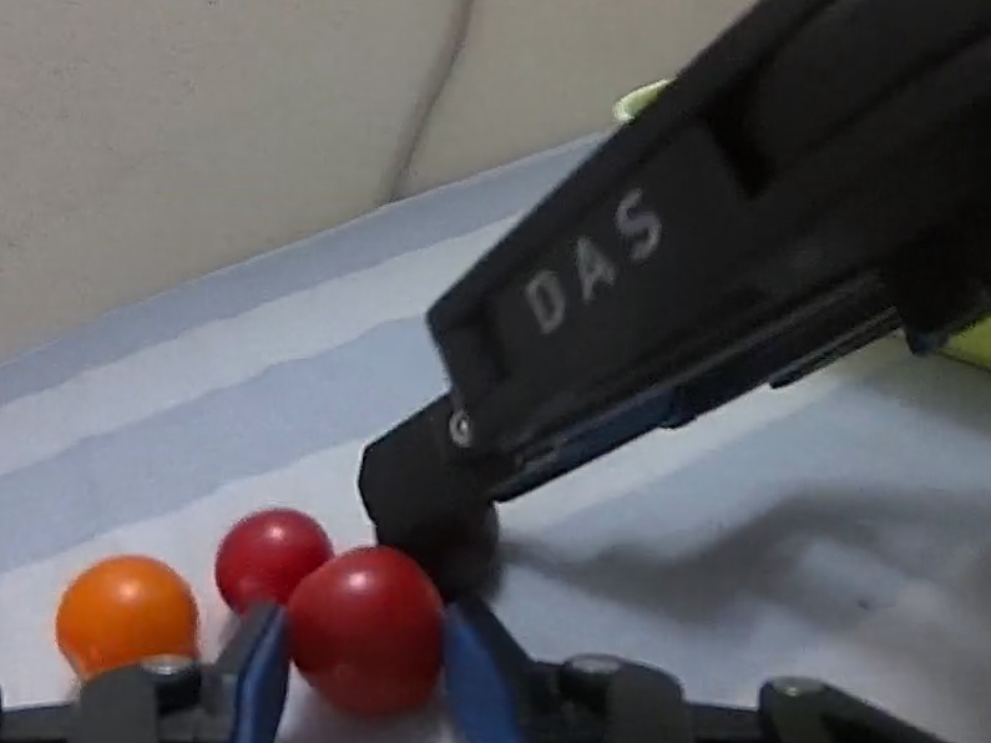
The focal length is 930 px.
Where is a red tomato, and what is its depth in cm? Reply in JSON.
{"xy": [368, 610], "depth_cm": 14.0}
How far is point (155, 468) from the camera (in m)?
0.26
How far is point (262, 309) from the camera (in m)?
0.34
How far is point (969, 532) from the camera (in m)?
0.16
